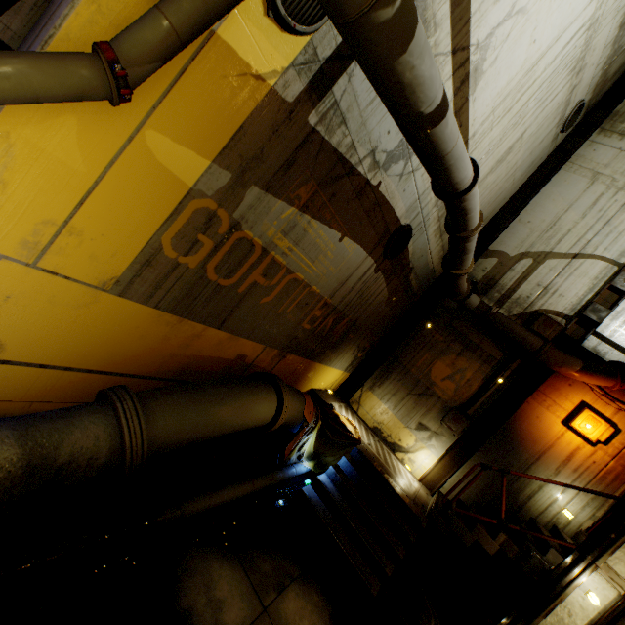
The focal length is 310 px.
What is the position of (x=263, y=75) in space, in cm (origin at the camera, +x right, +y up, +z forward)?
(-46, 222, 293)

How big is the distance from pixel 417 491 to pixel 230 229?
7.72 meters

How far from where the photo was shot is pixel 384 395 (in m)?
9.79

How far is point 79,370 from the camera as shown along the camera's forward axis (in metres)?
3.61

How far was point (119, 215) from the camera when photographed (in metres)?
2.87

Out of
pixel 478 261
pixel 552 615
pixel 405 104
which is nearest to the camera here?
pixel 405 104

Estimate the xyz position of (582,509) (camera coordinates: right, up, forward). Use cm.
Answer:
(625, -456, 723)

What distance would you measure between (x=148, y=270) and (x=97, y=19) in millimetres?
2018

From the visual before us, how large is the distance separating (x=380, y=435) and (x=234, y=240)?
789 cm

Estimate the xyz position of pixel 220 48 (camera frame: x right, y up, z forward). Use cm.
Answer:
(-76, 218, 258)

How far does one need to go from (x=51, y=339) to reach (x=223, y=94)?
9.59 ft

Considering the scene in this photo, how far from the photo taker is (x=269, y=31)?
2.74 meters

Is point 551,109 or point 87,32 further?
point 551,109

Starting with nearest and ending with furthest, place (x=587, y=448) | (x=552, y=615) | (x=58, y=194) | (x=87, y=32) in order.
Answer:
(x=87, y=32) → (x=58, y=194) → (x=552, y=615) → (x=587, y=448)

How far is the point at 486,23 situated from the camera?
173 inches

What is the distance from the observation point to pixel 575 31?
606 centimetres

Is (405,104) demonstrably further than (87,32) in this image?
Yes

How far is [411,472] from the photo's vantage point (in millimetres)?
8875

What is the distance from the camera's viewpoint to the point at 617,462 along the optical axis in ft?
23.6

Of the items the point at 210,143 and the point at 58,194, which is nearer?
the point at 58,194

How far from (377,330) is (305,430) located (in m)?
4.10

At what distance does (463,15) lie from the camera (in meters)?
4.02

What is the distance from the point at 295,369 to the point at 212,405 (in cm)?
362
